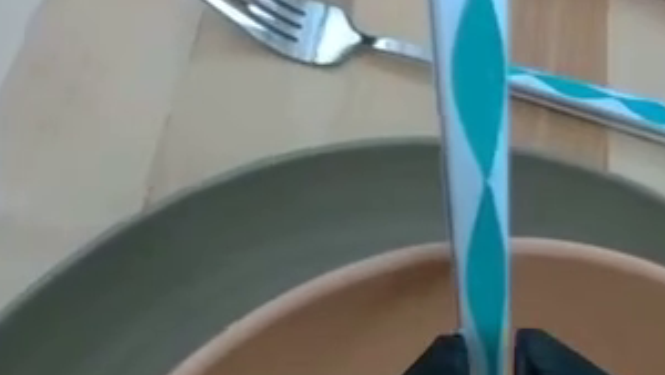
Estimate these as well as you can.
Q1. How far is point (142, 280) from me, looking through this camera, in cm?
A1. From where the picture was taken, point (142, 280) is about 16.0 cm away.

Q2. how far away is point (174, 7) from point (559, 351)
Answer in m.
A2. The estimated distance from point (174, 7) to point (559, 351) is 0.172 m.

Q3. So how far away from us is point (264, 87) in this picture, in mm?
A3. The distance between the lens and point (264, 87) is 219 mm.

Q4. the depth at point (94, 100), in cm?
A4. Point (94, 100) lies at roughly 20.9 cm from the camera.

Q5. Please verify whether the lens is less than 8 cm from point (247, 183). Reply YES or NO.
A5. NO

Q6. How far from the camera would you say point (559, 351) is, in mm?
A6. In camera coordinates, point (559, 351) has a depth of 93 mm.

